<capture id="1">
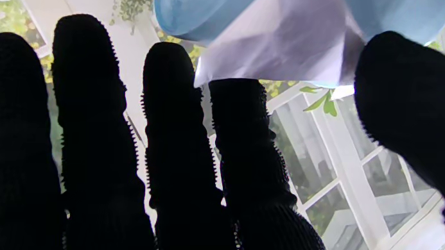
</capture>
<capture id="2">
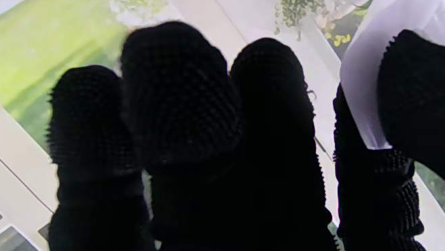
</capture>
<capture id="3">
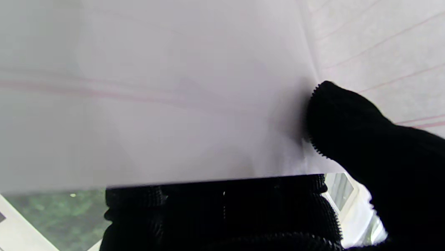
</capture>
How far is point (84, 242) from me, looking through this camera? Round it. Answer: Approx. 36 centimetres
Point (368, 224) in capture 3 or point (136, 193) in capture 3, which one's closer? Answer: Point (136, 193) in capture 3
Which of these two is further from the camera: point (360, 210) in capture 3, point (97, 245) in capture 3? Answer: Point (360, 210) in capture 3
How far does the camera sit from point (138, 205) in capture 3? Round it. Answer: Approx. 8 centimetres
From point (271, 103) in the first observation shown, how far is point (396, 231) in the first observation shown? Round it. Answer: Approx. 37 centimetres
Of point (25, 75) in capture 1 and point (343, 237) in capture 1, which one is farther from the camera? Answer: Point (343, 237) in capture 1
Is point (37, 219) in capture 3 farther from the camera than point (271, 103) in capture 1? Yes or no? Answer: No
